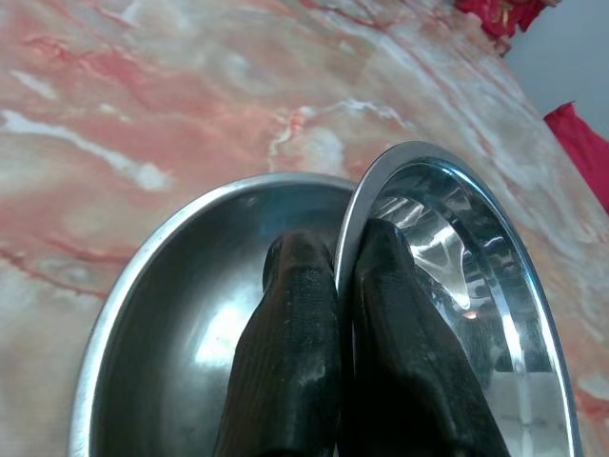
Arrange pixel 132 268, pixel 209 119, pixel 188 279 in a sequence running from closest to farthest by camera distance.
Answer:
pixel 132 268, pixel 188 279, pixel 209 119

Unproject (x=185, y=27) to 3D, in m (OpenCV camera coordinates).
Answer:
(-0.084, -0.137, 0.261)

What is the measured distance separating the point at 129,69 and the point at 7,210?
109mm

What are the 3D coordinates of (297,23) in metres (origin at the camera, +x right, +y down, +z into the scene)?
(-0.010, -0.186, 0.348)

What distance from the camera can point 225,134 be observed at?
215 millimetres

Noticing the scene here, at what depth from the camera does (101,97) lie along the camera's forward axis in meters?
0.191

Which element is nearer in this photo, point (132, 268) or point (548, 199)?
point (132, 268)

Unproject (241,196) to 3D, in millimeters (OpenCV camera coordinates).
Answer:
(-27, -12, 156)

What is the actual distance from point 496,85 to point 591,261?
297mm

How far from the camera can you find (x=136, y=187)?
16.9 centimetres

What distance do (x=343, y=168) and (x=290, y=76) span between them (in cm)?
9.1

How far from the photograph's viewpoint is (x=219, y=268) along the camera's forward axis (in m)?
0.148

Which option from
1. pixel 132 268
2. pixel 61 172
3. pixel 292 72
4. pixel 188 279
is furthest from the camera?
pixel 292 72

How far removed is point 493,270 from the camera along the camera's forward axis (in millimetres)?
181

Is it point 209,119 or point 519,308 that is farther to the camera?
point 209,119

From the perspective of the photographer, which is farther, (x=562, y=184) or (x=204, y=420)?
(x=562, y=184)

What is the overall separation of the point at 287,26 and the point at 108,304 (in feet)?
0.996

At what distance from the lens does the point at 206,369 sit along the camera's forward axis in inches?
5.19

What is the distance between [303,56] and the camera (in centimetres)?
31.3

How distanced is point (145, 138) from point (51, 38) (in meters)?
0.078

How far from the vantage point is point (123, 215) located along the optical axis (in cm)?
15.8

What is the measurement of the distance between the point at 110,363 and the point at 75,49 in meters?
0.181

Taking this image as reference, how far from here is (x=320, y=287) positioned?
0.224 feet
